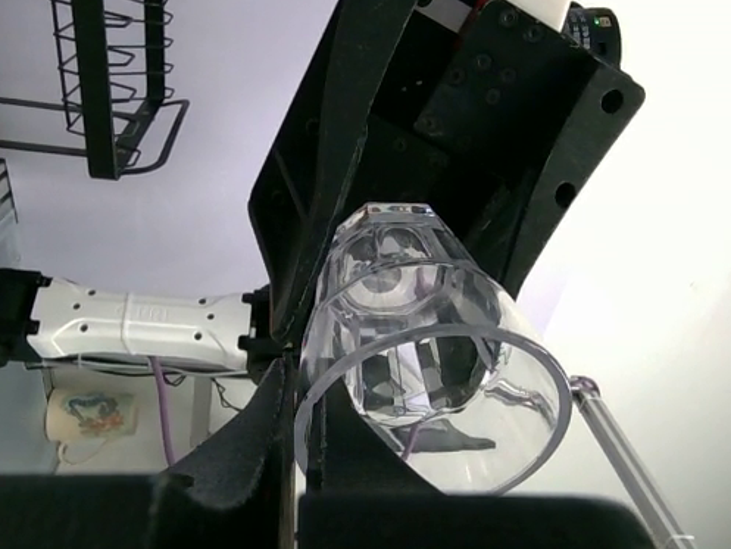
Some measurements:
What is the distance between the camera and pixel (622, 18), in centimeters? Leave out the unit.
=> 80.0
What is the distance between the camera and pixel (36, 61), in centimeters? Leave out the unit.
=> 67.9
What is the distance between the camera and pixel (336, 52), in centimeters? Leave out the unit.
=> 17.1
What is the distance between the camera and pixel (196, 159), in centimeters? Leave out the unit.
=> 76.6
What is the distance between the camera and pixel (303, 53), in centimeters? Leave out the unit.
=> 71.5
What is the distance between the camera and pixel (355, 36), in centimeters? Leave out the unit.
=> 17.2
